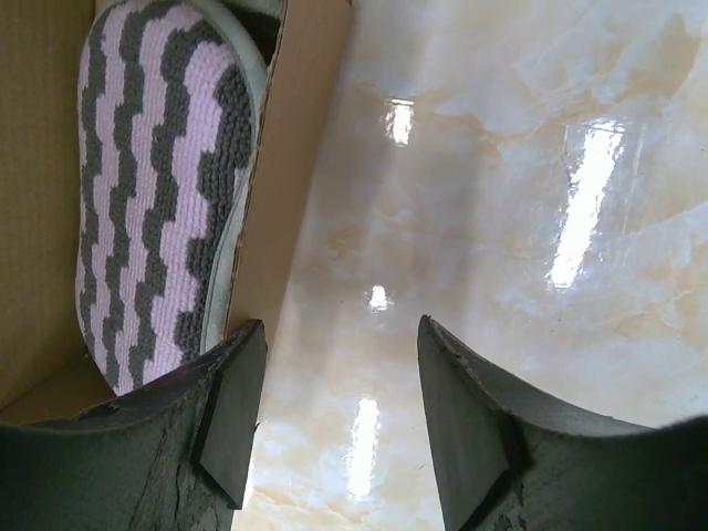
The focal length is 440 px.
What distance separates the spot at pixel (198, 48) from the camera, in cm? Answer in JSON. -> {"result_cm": 11.9}
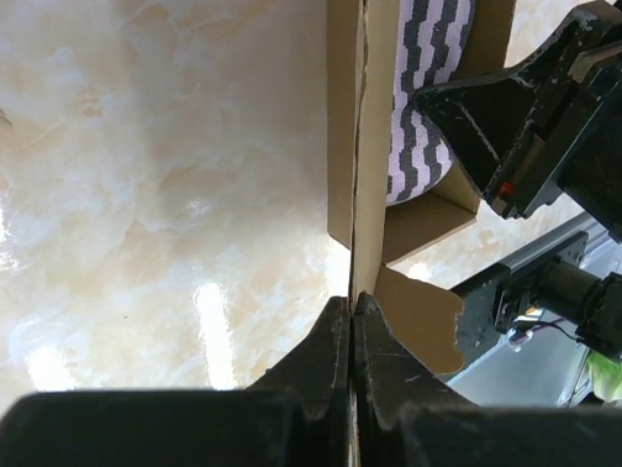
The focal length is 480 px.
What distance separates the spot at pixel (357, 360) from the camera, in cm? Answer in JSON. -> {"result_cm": 9.3}
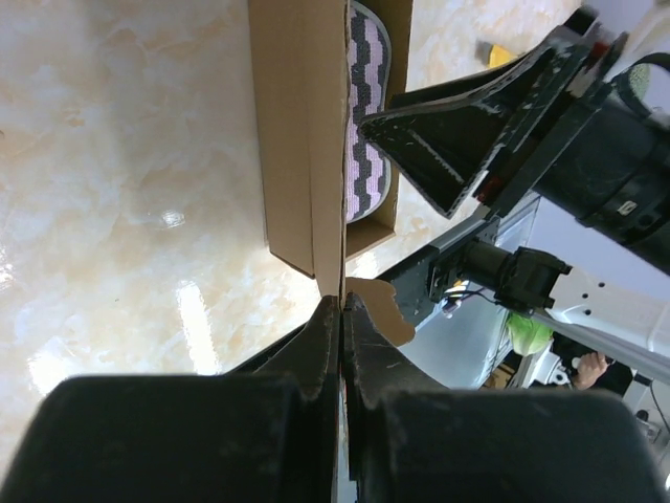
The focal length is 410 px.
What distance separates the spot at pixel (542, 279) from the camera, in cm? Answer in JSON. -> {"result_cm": 51.8}
